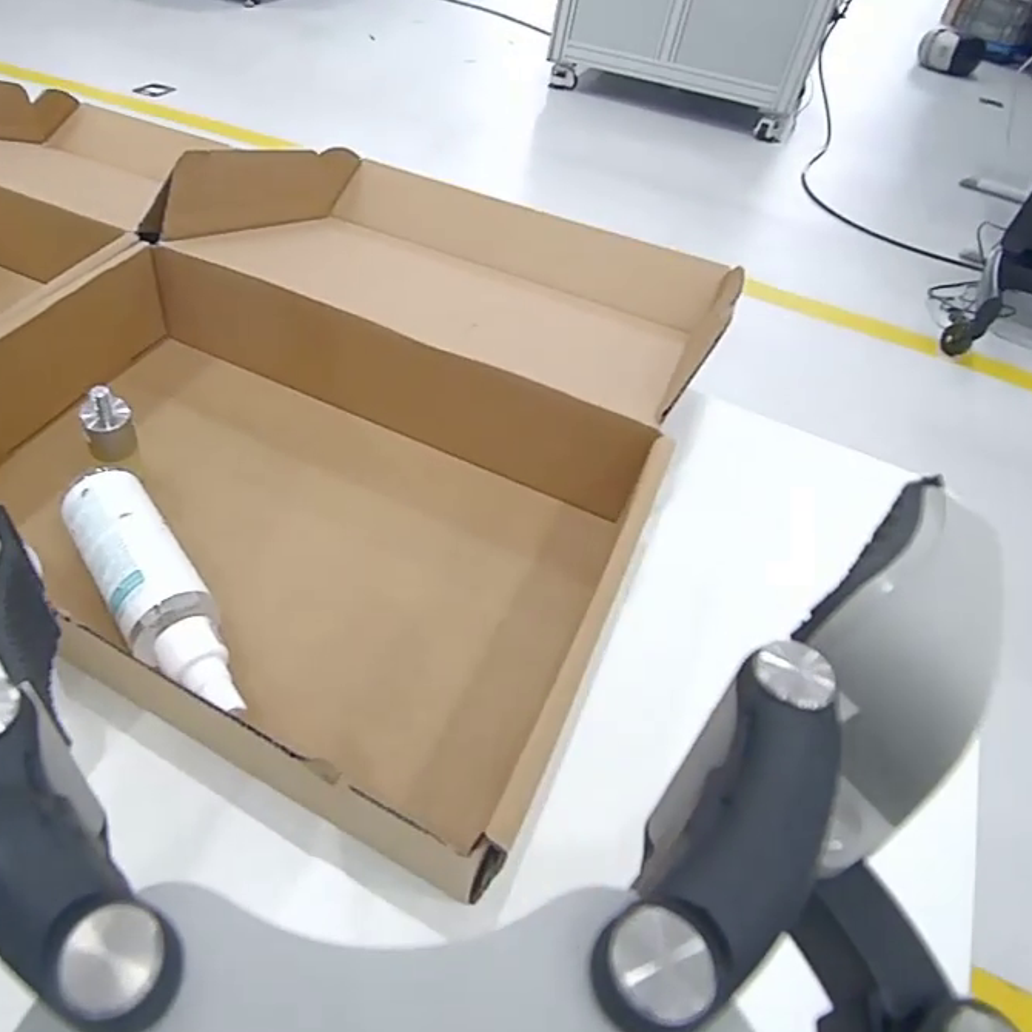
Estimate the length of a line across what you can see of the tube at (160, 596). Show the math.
Real span ≈ 3.9 cm
Edge pixels: (114, 623), (197, 576)
Span in pixels = √((197 - 114)² + (623 - 576)²) = 95 px
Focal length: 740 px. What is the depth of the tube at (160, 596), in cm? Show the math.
Distance from the camera = focal length × real span / span in pixels = 740 × 3.9 / 95 = 30.4 cm
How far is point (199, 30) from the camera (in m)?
2.710
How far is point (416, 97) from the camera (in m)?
2.338
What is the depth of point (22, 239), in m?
0.501
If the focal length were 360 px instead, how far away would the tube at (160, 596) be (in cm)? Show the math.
Distance from the camera = focal length × real span / span in pixels = 360 × 3.9 / 95 = 14.8 cm
